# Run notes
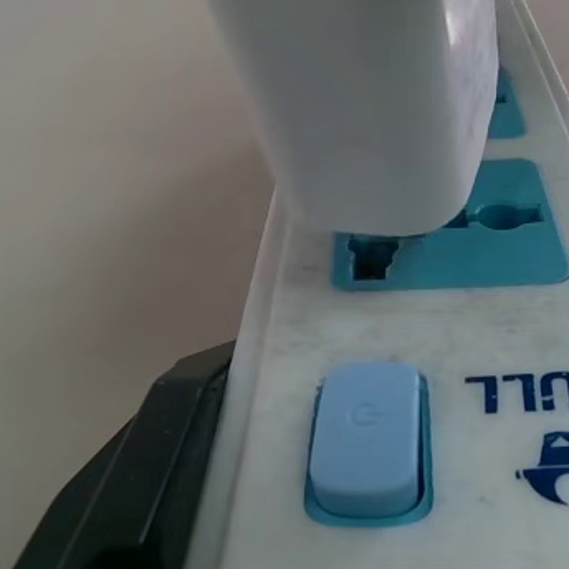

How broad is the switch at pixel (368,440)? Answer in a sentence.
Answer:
The switch at pixel (368,440) is roughly 0.4 inches across.
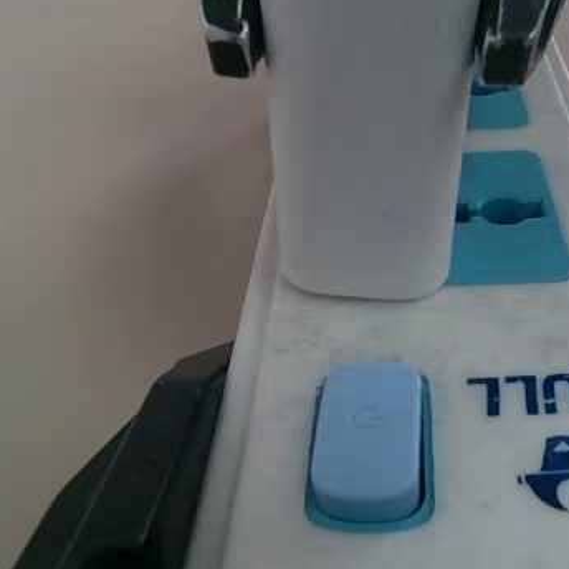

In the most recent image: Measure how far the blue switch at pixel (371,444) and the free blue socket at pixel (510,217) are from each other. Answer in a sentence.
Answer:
The estimated distance from the free blue socket at pixel (510,217) to the blue switch at pixel (371,444) is 1.9 inches.
